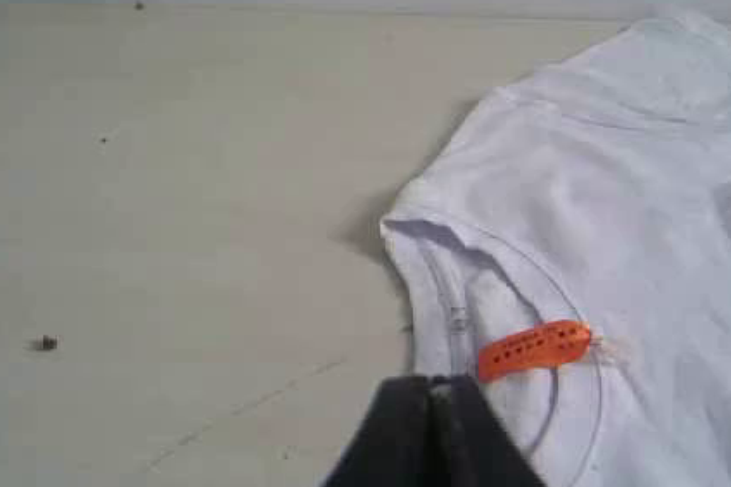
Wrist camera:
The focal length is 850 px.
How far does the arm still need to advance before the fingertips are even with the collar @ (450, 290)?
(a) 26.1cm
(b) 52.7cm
(a)
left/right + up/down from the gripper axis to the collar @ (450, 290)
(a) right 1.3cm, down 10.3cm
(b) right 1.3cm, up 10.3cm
(a)
